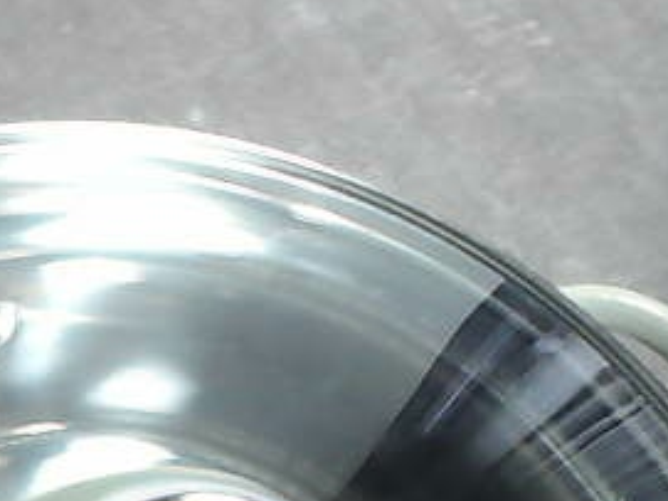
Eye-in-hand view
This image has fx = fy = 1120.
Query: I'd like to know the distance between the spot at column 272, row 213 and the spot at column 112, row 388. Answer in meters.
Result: 0.051 meters
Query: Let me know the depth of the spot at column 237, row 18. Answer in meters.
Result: 0.440 meters
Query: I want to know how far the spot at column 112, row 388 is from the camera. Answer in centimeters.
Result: 23.3 centimeters
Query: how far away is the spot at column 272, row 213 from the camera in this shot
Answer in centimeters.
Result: 22.7 centimeters
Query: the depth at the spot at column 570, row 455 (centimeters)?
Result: 22.4 centimeters
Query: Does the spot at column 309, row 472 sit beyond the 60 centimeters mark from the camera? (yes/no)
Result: No
